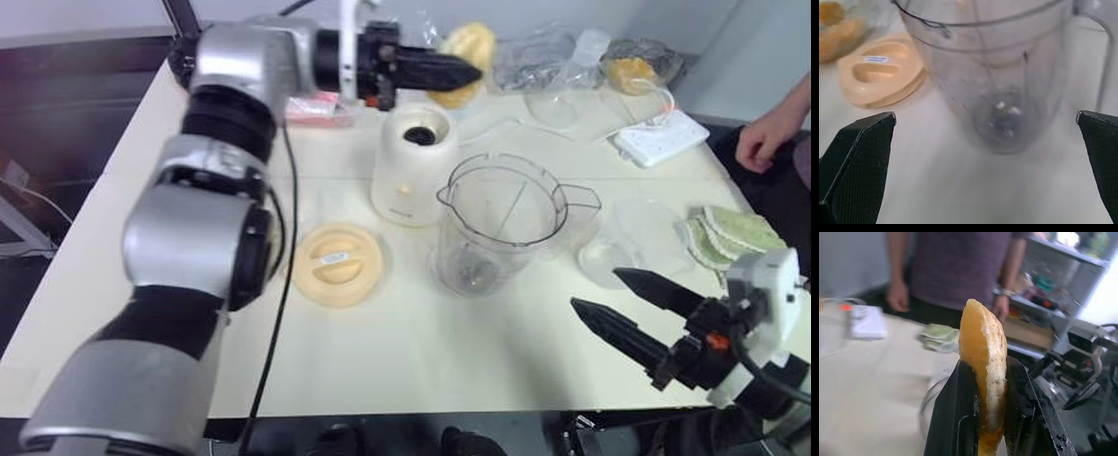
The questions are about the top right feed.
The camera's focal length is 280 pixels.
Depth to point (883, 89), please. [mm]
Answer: 365 mm
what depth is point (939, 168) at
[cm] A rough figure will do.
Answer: 30 cm
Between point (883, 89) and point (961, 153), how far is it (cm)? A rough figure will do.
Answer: 14 cm
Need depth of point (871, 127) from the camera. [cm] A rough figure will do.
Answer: 8 cm
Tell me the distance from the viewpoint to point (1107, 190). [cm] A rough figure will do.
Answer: 8 cm
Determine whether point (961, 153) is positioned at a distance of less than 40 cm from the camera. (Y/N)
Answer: Y
